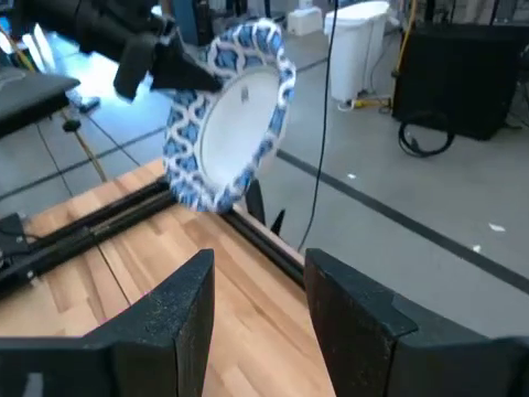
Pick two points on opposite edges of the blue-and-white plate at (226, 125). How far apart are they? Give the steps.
Real span ≈ 18.3 cm
Edge pixels: (207, 210), (248, 22)
Span in the image = √((248 - 207)² + (210 - 22)²) = 192 px
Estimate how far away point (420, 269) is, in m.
1.484
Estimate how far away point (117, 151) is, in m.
2.728
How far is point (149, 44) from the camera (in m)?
0.294
